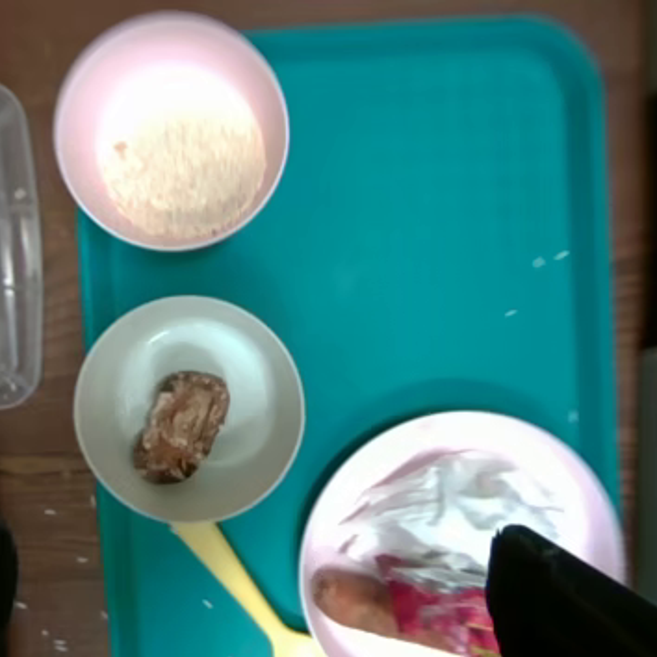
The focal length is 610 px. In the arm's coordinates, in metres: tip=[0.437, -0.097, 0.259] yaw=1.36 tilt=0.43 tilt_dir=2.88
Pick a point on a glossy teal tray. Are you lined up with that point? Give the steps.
Glossy teal tray: at (420, 262)
Going straight down, the gripper lands at: (242, 384)
Gap right in the image: about 0.105 m
Gap up in the image: about 0.072 m
Image right, in the arm's axes = (cos(yaw), sin(yaw)) = (cos(1.36), sin(1.36)) = (0.209, 0.978)
Image up, in the arm's axes = (-sin(yaw), cos(yaw)) = (-0.978, 0.209)
Move = gap right * image right + gap up * image up = 0.105 * (0.209, 0.978) + 0.072 * (-0.978, 0.209) = (-0.048, 0.118) m
New position = tip + move = (0.437, -0.097) + (-0.048, 0.118) = (0.389, 0.021) m
Length of the move = sqrt((-0.048)^2 + 0.118^2) = 0.127 m
Lined up (within 0.02 m)? 0.127 >= 0.02, so no
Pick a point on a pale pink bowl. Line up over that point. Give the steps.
Pale pink bowl: at (167, 39)
Going straight down, the gripper lands at: (242, 384)
Gap right in the image: about -0.040 m
Gap up in the image: about 0.183 m
Image right, in the arm's axes = (cos(yaw), sin(yaw)) = (cos(1.36), sin(1.36)) = (0.209, 0.978)
Image up, in the arm's axes = (-sin(yaw), cos(yaw)) = (-0.978, 0.209)
Move = gap right * image right + gap up * image up = -0.040 * (0.209, 0.978) + 0.183 * (-0.978, 0.209) = (-0.187, -0.001) m
New position = tip + move = (0.437, -0.097) + (-0.187, -0.001) = (0.250, -0.098) m
Length of the move = sqrt((-0.187)^2 + (-0.001)^2) = 0.187 m
Lined up to begin with (within 0.02 m)? 0.187 >= 0.02, so no
